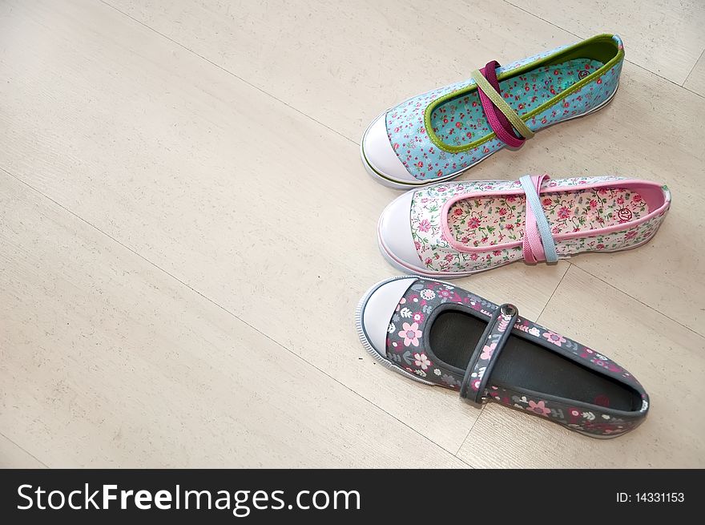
Input: Give me the depth of the black insole near x=526, y=365. (in m)
Output: 0.715 metres
Input: Find the depth of the pink insole near x=555, y=209. (in m)
Output: 0.732 metres
Input: Give me the range from the camera to the grey floral shoe near x=496, y=356. (in m)
Output: 0.687 metres
